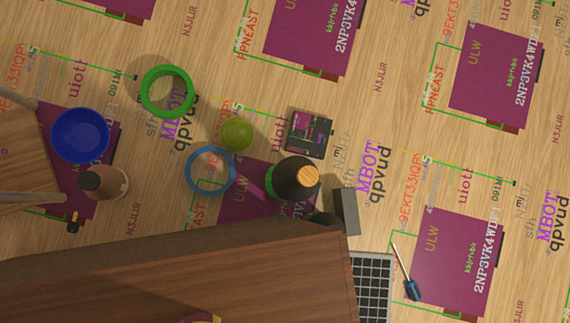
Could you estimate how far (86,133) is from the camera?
3.384 ft

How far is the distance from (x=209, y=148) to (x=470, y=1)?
0.625m

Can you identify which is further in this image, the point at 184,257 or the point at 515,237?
the point at 515,237

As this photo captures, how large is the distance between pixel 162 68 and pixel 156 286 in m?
0.561

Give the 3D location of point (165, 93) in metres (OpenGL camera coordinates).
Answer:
(-0.229, 0.131, -1.059)

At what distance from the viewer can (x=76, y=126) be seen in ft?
3.380

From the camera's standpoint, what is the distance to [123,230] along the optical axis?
3.389 ft

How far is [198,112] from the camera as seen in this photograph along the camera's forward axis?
41.92 inches

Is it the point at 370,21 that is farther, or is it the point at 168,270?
the point at 370,21

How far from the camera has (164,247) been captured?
2.318 ft

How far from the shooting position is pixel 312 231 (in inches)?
24.22

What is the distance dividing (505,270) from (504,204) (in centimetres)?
13.5

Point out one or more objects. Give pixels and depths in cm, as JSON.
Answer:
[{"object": "screwdriver", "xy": [410, 283], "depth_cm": 107.6}, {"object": "box", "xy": [308, 135], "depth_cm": 106.3}]

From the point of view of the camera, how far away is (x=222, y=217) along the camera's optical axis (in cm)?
105.8

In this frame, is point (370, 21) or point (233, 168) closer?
point (233, 168)

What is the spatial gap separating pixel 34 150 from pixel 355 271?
641mm

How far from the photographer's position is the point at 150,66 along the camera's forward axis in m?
1.058

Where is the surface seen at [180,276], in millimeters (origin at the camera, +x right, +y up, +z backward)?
(-104, -115, -550)
